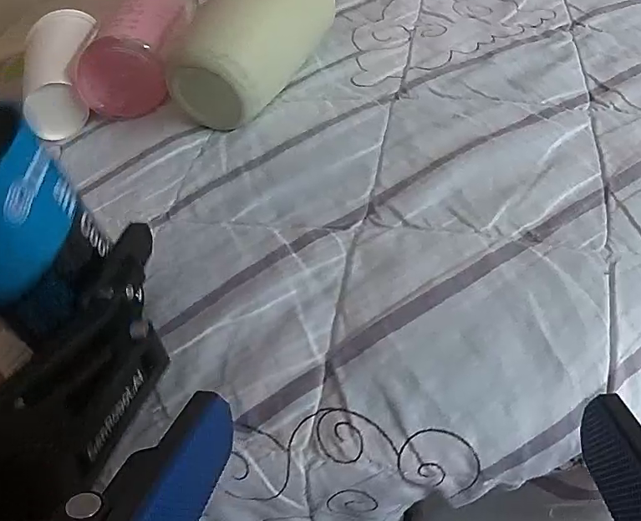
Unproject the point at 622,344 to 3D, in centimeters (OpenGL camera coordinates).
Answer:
(11.1, -3.1, -16.7)

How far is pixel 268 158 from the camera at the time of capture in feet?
0.88

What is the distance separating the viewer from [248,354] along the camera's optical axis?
0.20 meters

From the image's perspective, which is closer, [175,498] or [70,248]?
[175,498]

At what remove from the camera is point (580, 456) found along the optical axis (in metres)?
0.17

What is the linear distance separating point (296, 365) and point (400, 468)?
0.05 metres

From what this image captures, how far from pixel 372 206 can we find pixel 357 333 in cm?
6.4

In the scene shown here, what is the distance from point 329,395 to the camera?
0.18 m

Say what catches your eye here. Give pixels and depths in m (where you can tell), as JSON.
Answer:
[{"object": "pink glass jar", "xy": [134, 48]}, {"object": "light green cup", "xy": [251, 39], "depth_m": 0.263}, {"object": "white paper cup", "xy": [53, 73], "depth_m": 0.310}, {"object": "round table", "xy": [456, 194], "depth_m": 0.220}]

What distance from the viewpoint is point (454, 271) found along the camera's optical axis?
0.20 meters

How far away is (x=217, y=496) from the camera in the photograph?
188 mm

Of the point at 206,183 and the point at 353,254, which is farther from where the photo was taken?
the point at 206,183

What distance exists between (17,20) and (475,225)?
86.15 inches

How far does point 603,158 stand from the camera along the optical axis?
0.710 ft

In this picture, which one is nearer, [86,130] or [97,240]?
[97,240]

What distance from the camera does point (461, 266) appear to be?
0.646ft

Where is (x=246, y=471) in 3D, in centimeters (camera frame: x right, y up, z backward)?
(-2.9, -7.8, -18.1)

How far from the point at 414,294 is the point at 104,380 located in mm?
117
